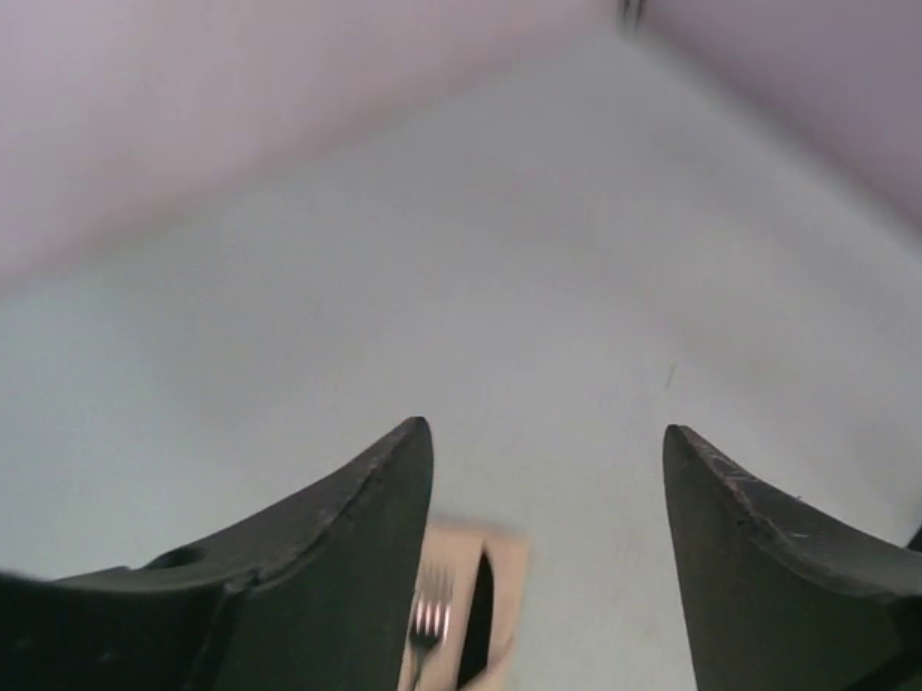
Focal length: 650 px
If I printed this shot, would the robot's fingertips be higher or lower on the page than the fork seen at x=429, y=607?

higher

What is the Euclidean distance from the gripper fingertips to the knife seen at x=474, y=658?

38.3 cm

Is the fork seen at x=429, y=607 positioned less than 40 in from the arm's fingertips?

yes

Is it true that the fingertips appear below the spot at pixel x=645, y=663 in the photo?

no

